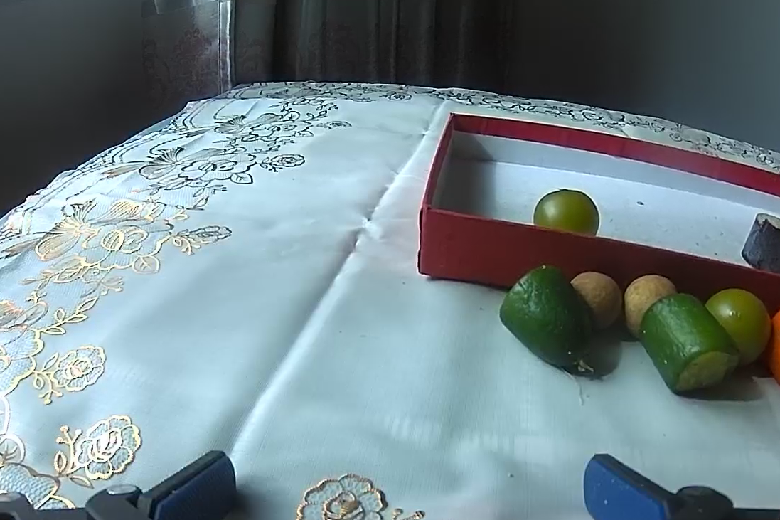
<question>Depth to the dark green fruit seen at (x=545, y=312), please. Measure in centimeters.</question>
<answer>19 cm.</answer>
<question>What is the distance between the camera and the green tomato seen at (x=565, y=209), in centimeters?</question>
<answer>25 cm.</answer>
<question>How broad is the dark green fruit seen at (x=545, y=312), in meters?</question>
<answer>0.04 m.</answer>
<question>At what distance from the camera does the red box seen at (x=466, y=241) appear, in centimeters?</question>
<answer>23 cm.</answer>
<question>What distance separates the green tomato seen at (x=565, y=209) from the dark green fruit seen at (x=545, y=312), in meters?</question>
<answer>0.08 m.</answer>
